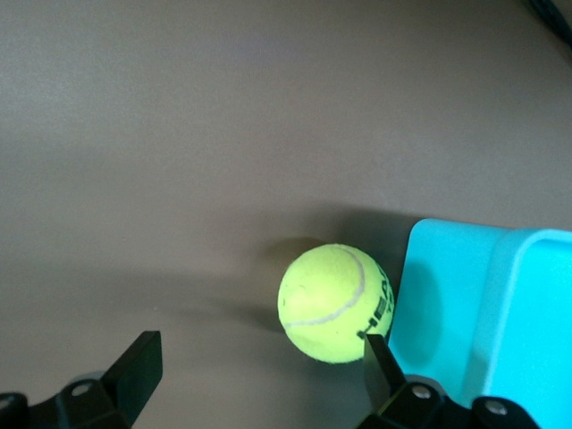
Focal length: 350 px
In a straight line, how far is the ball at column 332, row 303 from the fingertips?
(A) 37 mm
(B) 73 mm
(A) 37 mm
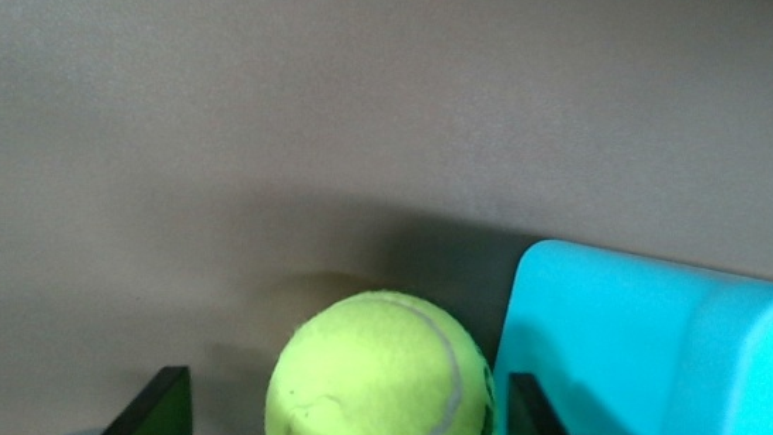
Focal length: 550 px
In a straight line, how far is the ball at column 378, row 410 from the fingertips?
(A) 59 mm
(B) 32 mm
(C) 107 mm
(B) 32 mm
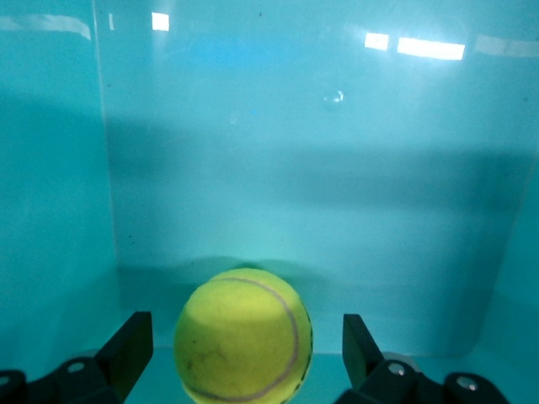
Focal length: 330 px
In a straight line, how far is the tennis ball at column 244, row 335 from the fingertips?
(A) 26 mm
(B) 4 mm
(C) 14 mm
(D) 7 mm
(A) 26 mm
